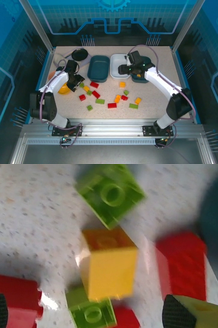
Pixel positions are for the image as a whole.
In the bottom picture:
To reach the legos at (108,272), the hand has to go right.
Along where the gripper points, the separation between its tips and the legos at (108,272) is 53 mm.
